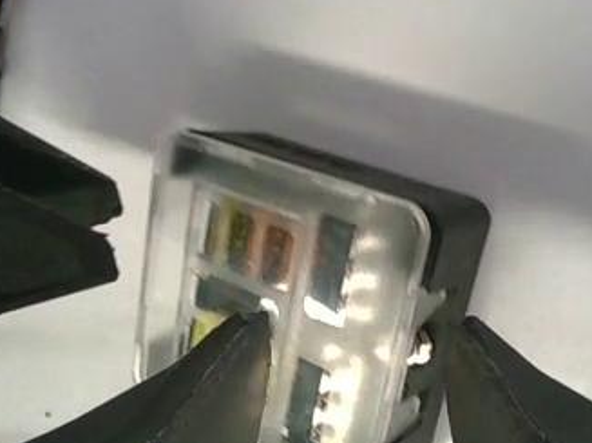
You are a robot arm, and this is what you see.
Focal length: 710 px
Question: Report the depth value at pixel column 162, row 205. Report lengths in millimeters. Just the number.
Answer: 209

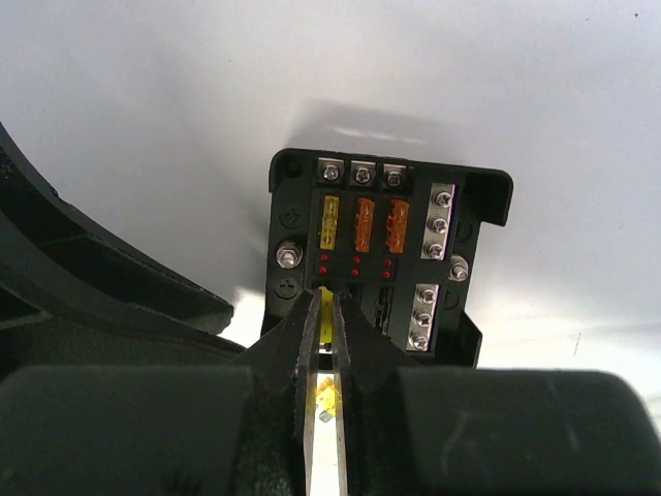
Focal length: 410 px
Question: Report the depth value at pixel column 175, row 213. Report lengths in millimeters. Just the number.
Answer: 171

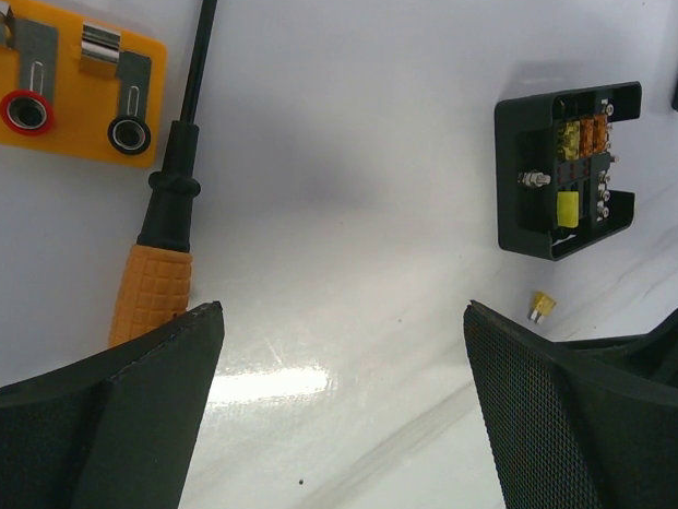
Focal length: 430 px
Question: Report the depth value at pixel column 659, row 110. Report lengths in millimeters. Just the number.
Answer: 314

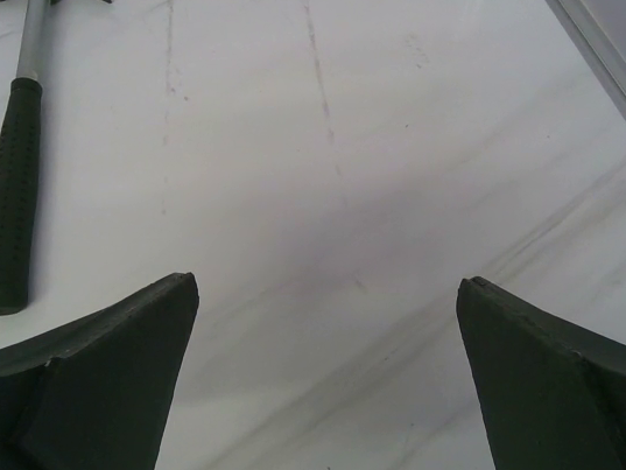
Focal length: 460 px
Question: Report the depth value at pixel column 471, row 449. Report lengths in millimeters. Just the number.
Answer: 180

